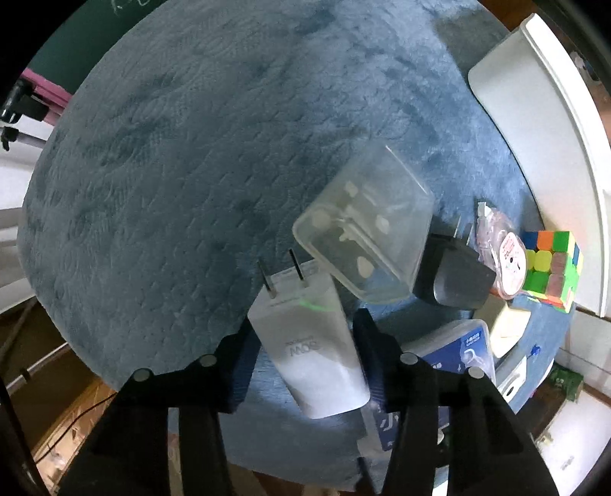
> What is the distance between the camera and the black adapter near x=451, y=275?
About 11 centimeters
> i need the depth for the white plug charger near x=309, y=343
About 7 centimeters
> For the blue table near x=172, y=152 and pixel x=402, y=334, which is farther from the camera?
Pixel x=402, y=334
> depth from camera for pixel x=331, y=128
About 11 centimeters
> Less than 4 centimeters between the lens and pixel x=326, y=364?
No
